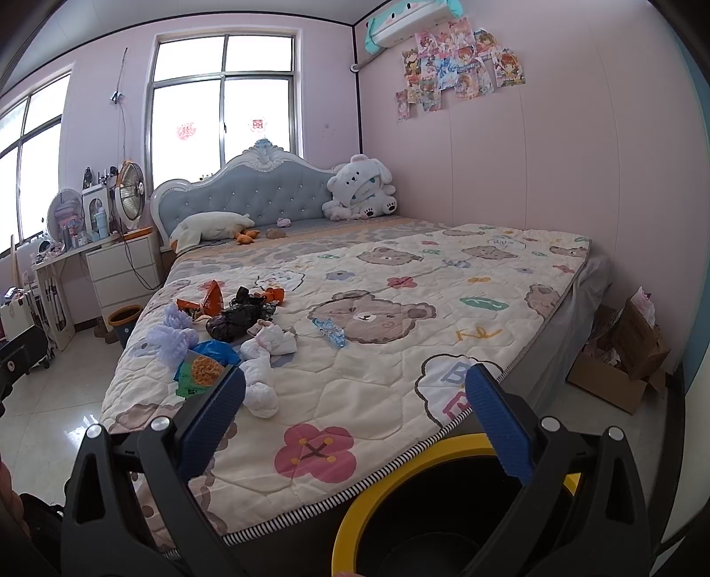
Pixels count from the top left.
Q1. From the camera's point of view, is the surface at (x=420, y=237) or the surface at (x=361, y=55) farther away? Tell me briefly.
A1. The surface at (x=361, y=55) is the more distant one.

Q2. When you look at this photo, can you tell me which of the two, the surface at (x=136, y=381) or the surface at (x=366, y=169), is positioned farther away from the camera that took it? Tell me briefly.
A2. I think the surface at (x=366, y=169).

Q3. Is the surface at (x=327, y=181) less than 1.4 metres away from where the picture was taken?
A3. No

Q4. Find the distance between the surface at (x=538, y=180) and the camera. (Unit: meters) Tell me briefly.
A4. Approximately 1.23 metres.

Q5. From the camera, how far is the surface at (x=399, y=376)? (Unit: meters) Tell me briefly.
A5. About 0.35 metres.

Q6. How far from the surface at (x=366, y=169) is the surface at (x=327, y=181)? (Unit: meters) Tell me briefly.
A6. roughly 0.41 metres

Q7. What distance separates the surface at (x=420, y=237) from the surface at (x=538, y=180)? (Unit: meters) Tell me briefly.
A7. I'd say 0.82 metres.

